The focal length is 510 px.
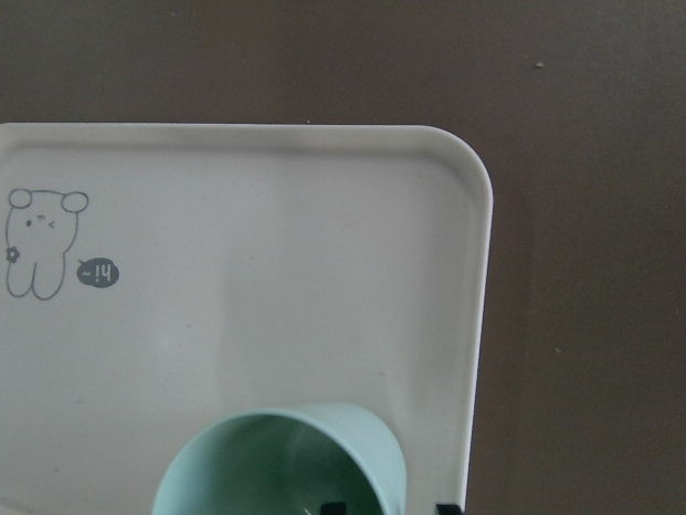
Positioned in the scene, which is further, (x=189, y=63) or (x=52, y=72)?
(x=52, y=72)

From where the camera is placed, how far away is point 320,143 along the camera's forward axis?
0.246 m

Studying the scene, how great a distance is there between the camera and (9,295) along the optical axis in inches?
11.62

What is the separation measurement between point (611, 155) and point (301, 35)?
0.519ft

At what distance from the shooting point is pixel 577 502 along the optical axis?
0.653ft

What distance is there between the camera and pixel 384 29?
0.246 metres

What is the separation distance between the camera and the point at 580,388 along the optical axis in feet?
0.667

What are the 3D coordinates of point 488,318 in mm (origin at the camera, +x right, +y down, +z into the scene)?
(62, 26, 217)

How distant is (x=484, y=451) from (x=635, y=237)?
10.6 cm

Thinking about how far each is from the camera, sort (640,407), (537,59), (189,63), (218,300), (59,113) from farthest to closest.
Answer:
(59,113) → (189,63) → (218,300) → (537,59) → (640,407)

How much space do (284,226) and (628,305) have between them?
6.02 inches

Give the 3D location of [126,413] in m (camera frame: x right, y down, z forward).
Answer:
(-0.111, 0.080, 0.262)

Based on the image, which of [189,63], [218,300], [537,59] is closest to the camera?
[537,59]

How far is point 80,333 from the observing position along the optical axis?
277 mm

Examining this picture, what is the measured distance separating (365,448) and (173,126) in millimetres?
190

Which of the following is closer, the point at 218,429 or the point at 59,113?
the point at 218,429

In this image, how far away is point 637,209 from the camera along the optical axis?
0.670 feet

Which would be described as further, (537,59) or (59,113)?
(59,113)

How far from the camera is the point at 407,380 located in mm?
222

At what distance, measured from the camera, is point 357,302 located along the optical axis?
0.233 meters

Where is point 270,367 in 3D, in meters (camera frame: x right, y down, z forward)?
(-0.034, 0.052, 0.242)

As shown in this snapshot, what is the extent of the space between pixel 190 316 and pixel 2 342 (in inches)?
4.90

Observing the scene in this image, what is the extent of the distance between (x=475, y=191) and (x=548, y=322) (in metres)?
0.062
